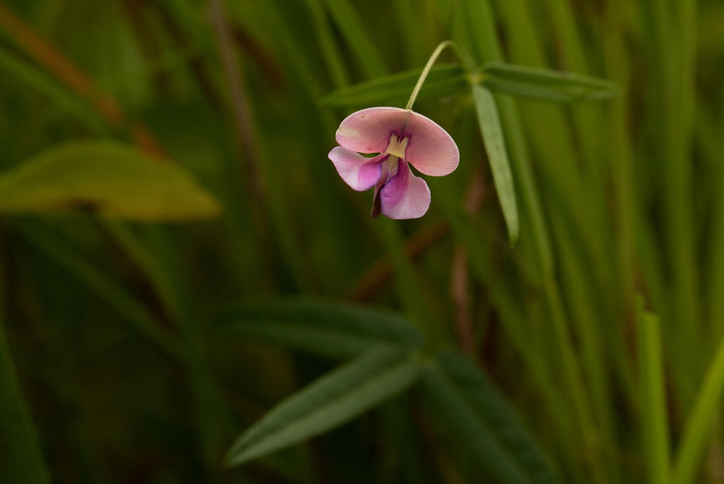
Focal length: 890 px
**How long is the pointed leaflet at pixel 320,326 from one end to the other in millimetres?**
49

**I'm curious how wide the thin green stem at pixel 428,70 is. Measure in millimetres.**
1

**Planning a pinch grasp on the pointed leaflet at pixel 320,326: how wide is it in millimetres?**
13

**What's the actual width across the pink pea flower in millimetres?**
19

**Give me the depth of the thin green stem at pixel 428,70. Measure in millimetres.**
145

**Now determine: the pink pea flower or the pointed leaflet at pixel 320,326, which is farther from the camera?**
pointed leaflet

